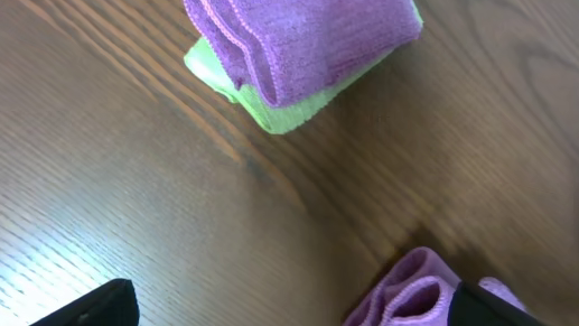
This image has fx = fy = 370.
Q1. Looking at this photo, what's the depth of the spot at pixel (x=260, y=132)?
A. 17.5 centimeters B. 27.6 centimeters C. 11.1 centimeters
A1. B

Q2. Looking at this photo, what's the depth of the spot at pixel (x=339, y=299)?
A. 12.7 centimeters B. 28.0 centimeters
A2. B

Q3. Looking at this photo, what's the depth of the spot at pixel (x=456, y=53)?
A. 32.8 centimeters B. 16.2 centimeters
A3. A

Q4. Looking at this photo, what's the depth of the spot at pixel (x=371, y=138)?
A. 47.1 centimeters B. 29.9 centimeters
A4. B

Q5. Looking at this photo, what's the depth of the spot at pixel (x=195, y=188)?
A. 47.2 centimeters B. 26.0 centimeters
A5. B

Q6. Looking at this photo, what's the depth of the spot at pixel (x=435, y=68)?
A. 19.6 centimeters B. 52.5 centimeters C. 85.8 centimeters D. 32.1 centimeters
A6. D

